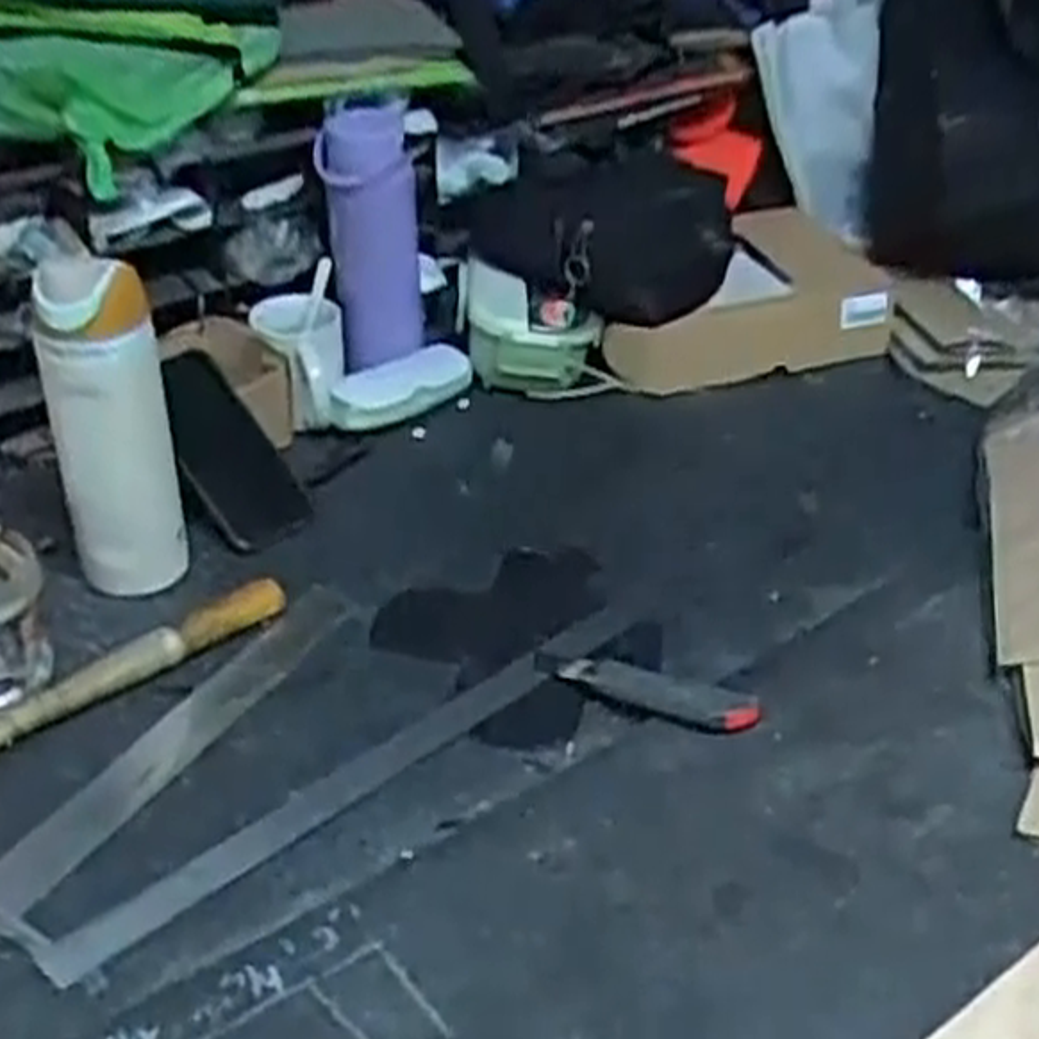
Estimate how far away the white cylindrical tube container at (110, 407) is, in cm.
97.3
